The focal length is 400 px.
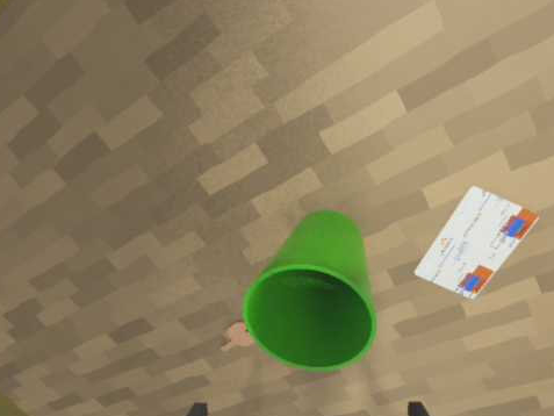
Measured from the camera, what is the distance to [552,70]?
23.4 cm

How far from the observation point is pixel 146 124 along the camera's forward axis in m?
0.318

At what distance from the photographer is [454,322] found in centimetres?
32.8

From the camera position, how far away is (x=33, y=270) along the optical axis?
0.420 meters

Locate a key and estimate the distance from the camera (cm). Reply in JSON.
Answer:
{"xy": [237, 335], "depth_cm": 38.9}

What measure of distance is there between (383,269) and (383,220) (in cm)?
4.5

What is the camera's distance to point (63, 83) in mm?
319

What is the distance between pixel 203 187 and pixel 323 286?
12.6 centimetres

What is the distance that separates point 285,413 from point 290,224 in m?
0.235

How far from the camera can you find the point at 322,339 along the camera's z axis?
27.3cm

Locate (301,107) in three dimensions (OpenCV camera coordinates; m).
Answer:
(0.018, -0.071, 0.282)

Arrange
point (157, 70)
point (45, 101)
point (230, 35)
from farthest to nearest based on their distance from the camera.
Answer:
point (45, 101), point (157, 70), point (230, 35)

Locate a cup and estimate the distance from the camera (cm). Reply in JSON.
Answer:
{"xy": [313, 300], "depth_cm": 30.4}

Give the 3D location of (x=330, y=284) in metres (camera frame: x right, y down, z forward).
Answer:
(0.044, 0.062, 0.318)

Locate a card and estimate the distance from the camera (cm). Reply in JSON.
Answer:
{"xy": [475, 242], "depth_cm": 29.2}

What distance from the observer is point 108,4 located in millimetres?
285

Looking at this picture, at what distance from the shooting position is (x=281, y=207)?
320mm

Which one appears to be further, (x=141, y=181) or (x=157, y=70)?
(x=141, y=181)

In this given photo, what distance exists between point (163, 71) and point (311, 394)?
334mm

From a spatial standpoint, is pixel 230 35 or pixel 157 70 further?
pixel 157 70
